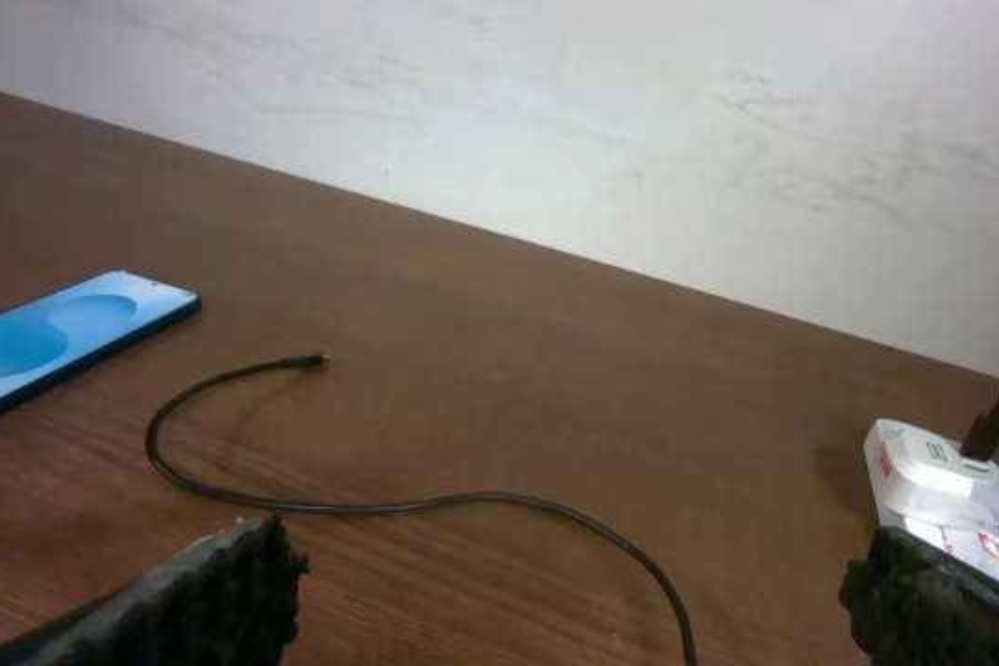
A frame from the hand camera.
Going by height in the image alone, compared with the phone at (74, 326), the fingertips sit lower.
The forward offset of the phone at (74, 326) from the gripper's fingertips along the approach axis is 10.2 in.
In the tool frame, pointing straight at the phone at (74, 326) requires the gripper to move down.
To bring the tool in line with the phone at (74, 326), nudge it left.
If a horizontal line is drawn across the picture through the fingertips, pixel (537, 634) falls below it.
